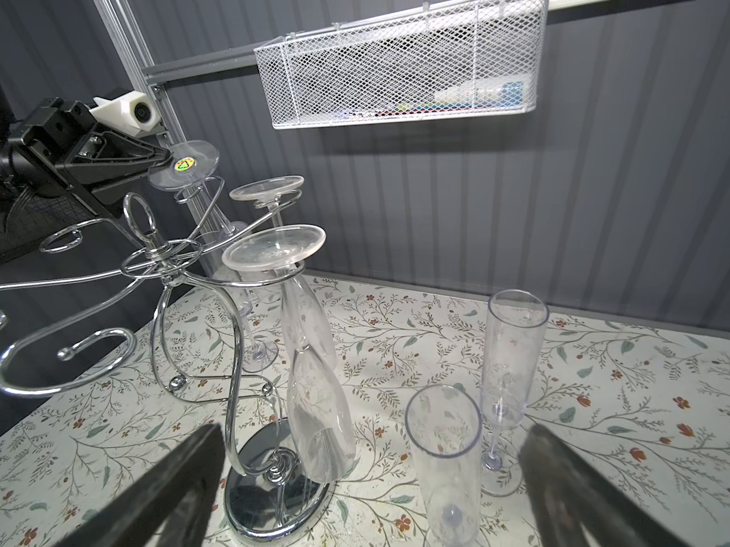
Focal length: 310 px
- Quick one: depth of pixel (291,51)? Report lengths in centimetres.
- Around 43.1 cm
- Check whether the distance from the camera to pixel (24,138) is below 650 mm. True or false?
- True
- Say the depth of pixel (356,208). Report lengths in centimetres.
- Around 68.4 cm
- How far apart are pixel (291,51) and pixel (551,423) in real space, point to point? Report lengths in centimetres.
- Around 60.2 cm
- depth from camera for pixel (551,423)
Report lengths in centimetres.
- Around 41.2 cm
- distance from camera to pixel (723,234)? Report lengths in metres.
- Around 0.428 m
